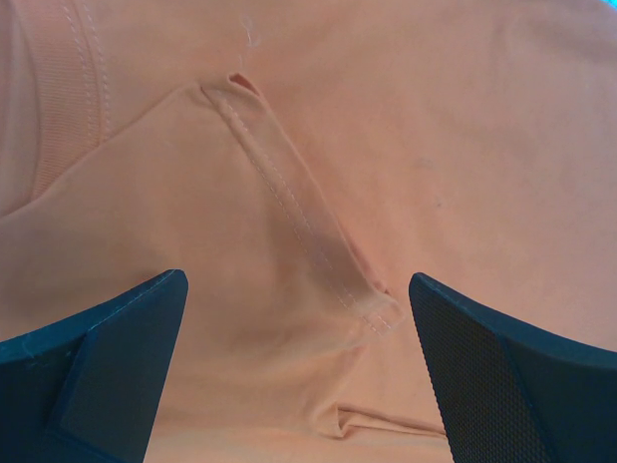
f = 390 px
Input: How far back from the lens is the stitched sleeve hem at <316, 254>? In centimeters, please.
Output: About 19.1cm.
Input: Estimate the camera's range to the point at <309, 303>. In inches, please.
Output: Roughly 7.8in from the viewpoint.
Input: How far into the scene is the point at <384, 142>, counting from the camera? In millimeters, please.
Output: 186mm or so.
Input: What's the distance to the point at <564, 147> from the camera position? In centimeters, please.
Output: Approximately 21.8cm.
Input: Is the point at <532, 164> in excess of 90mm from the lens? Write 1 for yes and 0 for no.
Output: 1
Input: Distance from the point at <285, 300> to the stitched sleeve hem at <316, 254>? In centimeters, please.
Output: Roughly 2.7cm in a straight line.
